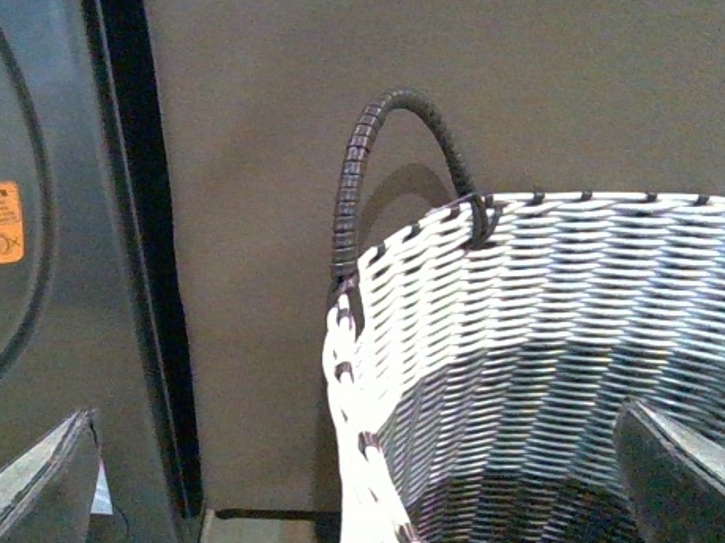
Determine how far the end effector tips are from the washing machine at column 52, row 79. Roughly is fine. 0.34 m
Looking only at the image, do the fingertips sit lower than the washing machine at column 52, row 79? yes
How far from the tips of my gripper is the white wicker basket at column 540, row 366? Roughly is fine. 0.44 m
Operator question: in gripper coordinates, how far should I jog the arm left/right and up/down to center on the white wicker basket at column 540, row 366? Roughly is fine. right: 0.19 m; down: 0.24 m
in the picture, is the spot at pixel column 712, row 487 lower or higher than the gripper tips lower
